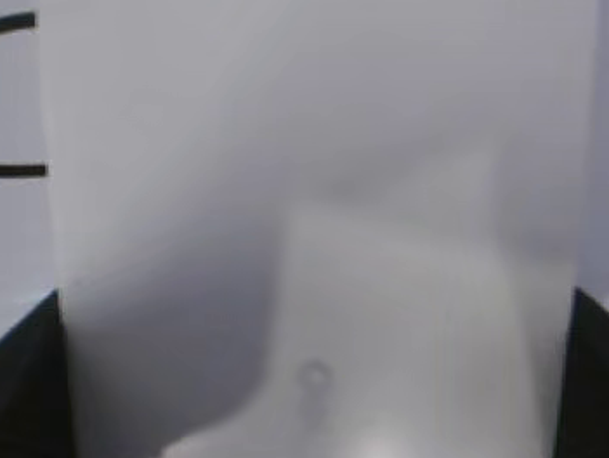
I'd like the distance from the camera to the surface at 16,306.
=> Roughly 15.2 cm.
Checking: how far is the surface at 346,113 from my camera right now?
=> It's about 9.4 cm away.
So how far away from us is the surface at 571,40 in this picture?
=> Close to 9.2 cm.
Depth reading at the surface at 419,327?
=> It's about 10.2 cm away.
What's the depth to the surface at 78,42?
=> I'd say 9.2 cm.
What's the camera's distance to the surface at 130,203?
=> The camera is 9.8 cm from the surface at 130,203.
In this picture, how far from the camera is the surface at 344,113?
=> It's roughly 9.4 cm from the lens.
